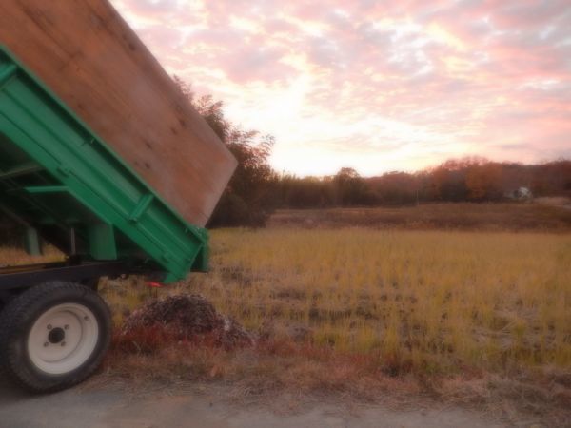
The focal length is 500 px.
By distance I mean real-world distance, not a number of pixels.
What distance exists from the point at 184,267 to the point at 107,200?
101 cm

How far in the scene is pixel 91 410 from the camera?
375 centimetres

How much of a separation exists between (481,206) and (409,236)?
1352cm

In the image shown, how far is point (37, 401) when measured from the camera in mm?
3895

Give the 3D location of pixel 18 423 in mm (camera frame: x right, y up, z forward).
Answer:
(-1891, -1487, 3535)

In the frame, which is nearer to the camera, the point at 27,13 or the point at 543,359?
the point at 27,13

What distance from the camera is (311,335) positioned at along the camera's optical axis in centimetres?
604

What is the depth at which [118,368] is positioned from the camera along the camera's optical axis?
444 centimetres

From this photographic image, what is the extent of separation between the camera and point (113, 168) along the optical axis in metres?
4.16

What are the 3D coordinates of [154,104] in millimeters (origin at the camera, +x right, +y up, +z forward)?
(-1197, 1005, 4562)

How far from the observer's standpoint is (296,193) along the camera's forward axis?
38938 mm

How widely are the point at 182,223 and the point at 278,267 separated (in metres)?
6.27

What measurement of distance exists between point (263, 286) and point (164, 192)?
14.6ft

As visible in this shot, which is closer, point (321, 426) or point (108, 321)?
point (321, 426)

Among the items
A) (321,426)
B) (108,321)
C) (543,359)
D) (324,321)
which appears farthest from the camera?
(324,321)

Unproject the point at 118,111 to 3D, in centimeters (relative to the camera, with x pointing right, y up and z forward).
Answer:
(-147, 90, 439)

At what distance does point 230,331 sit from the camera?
5.56 metres

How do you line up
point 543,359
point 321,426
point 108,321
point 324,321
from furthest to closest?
point 324,321 → point 543,359 → point 108,321 → point 321,426

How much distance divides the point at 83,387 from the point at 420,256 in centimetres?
986

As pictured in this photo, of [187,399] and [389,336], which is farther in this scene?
[389,336]

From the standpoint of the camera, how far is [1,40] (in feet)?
12.3

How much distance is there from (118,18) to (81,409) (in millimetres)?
3204

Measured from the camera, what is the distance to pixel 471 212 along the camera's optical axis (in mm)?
29562
